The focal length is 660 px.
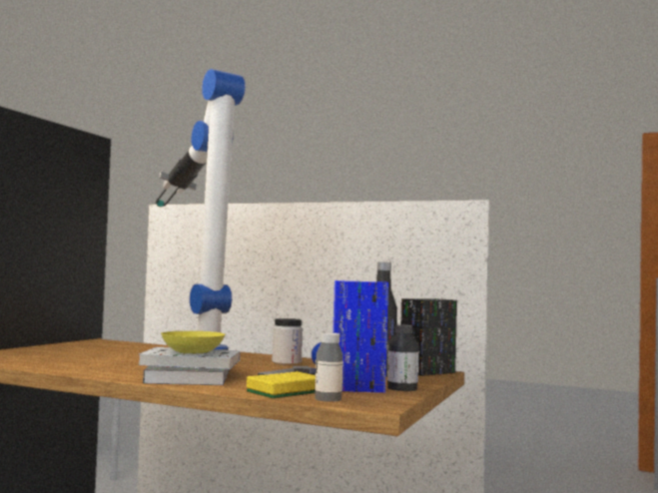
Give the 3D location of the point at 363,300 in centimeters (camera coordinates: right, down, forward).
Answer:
(6.1, 9.5, 114.9)

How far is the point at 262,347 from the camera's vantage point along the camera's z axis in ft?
6.162

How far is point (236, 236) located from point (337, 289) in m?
0.840

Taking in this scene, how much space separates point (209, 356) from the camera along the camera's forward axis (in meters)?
1.197

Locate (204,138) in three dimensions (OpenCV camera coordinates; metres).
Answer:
(-0.278, -0.241, 1.457)

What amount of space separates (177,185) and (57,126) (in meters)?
0.357

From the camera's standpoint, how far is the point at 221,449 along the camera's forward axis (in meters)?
1.911

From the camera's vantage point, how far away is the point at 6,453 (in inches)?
60.06

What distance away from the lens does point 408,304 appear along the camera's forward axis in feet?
4.566

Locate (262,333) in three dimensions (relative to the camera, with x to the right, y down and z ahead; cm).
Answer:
(-19.2, 25.0, 188.0)

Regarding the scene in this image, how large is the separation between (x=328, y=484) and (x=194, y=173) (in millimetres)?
907

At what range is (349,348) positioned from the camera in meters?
1.144

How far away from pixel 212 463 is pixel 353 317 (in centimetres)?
100.5

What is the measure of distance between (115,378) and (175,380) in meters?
0.121

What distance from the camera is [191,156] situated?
1533mm

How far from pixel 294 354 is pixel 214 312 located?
19.8cm

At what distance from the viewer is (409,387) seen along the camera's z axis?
1169 millimetres

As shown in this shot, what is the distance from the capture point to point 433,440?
5.528ft
